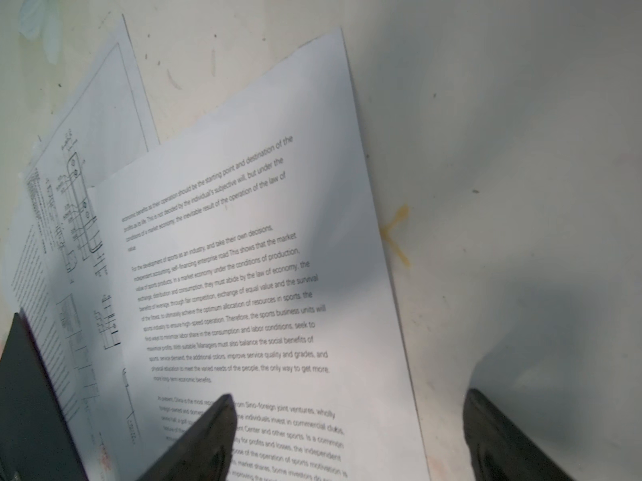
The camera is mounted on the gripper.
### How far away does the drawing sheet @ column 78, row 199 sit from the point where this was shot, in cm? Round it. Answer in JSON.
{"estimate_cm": 23}

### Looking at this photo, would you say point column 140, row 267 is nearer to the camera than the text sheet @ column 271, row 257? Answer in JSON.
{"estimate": false}

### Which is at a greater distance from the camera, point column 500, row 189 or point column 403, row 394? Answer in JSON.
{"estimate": "point column 403, row 394"}

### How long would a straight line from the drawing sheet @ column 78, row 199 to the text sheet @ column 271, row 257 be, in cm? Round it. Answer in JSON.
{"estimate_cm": 20}

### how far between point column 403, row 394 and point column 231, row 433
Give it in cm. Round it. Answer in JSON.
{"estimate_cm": 6}

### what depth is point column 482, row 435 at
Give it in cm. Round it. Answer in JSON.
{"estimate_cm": 7}

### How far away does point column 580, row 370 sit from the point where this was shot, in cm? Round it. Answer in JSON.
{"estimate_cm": 7}

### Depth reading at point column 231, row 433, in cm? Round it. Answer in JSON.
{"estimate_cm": 9}

